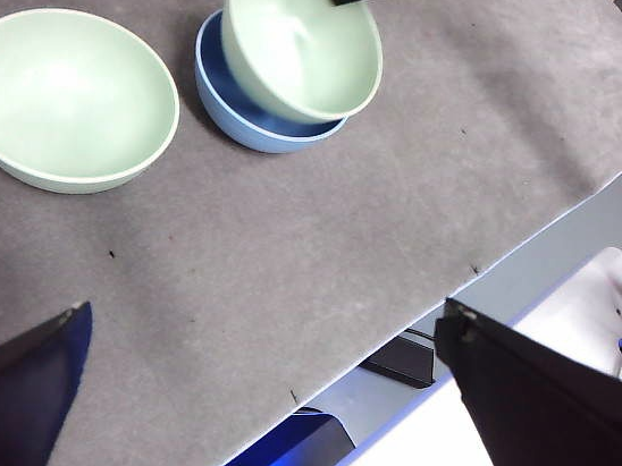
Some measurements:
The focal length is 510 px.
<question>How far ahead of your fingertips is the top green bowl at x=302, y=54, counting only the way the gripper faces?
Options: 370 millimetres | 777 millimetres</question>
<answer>370 millimetres</answer>
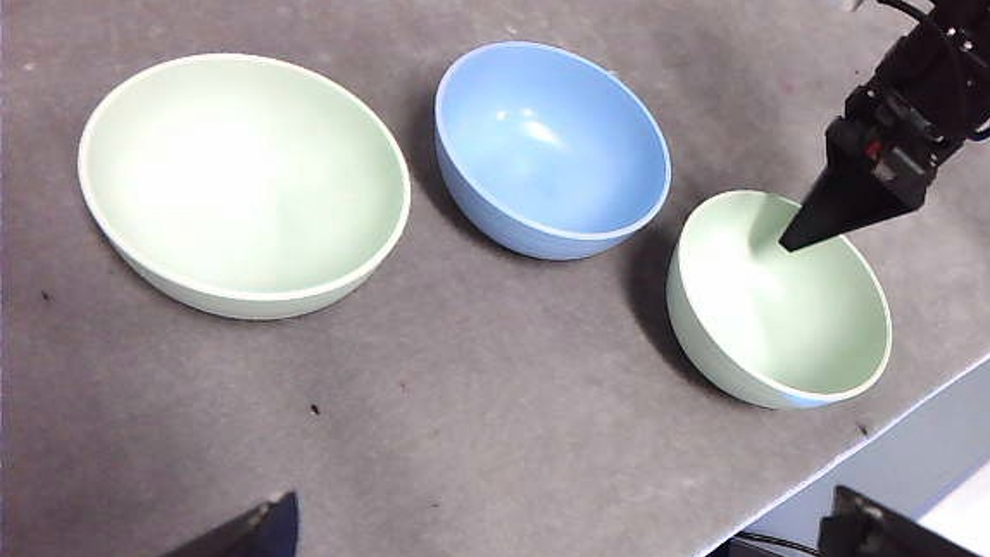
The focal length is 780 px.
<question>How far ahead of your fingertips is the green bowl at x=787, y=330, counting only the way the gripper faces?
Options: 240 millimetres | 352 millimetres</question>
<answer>352 millimetres</answer>
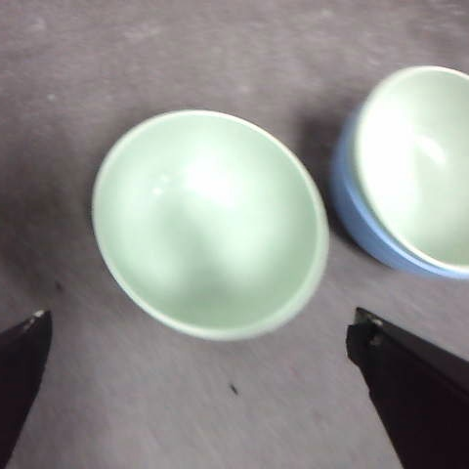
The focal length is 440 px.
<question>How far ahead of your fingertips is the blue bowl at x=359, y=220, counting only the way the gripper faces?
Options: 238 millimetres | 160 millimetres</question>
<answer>160 millimetres</answer>
